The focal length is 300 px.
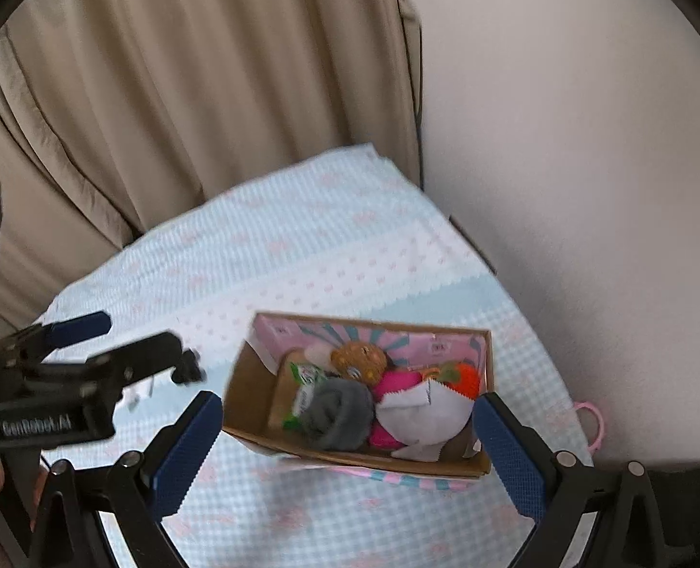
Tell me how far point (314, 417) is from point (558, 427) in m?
0.348

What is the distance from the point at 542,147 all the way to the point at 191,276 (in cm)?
79.6

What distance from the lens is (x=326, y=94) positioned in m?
0.740

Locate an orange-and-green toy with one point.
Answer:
(464,376)

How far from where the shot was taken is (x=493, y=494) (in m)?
0.272

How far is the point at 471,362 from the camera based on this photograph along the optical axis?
1.143 ft

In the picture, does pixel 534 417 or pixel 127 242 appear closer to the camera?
pixel 534 417

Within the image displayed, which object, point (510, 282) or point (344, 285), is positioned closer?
point (344, 285)

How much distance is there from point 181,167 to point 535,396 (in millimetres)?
1073

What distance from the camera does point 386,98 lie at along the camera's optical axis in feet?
2.576

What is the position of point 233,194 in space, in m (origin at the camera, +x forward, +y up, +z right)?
(0.758, 0.256, -0.326)

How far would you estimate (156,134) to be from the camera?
25.77 inches

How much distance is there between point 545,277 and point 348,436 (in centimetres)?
50.0

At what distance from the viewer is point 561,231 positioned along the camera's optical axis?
1.422ft

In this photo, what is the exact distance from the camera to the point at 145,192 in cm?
73.5

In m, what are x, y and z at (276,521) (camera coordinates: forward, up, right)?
(0.298, -0.322, -0.101)

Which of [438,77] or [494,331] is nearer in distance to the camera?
[494,331]

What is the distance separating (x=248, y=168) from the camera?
2.818 ft
